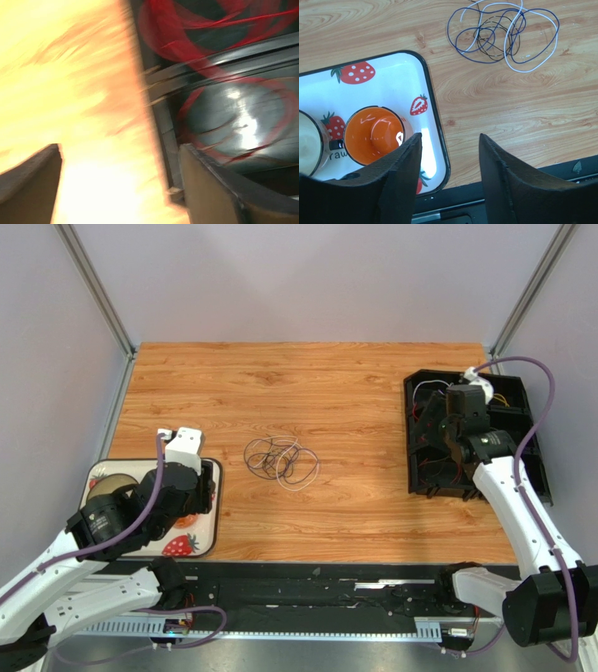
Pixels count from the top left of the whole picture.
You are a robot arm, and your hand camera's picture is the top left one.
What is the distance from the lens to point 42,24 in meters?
0.34

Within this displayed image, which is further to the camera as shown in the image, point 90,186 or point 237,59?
point 90,186

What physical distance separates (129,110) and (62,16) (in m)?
0.14

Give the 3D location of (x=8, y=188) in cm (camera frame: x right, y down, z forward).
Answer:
(-4.2, 2.3, 8.2)

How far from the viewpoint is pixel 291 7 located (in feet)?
0.95

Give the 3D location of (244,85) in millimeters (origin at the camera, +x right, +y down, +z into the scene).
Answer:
(95, -27, 301)

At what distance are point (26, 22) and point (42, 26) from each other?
0.075 feet

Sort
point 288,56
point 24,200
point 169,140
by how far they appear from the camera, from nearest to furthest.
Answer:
point 24,200
point 288,56
point 169,140

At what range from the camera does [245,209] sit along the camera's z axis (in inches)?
2.85

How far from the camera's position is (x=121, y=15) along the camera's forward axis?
12.74 inches

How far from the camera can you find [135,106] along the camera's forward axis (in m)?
0.33

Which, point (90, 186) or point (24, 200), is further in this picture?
point (90, 186)

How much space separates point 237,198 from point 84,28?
29.9 centimetres

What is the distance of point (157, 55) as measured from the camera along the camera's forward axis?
27.8 centimetres

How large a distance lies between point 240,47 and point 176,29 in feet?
0.33

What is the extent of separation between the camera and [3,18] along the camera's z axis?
35.1cm

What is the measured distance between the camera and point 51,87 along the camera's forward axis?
344 mm

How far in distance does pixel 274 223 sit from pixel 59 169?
0.10 meters

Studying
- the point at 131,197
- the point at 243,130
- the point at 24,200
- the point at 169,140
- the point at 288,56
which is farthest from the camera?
the point at 131,197

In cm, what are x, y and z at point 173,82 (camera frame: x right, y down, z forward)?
(1.9, -2.5, 24.5)

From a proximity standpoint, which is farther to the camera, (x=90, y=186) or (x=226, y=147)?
(x=90, y=186)

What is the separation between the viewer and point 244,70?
227mm

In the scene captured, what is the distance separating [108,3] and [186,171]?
0.25m
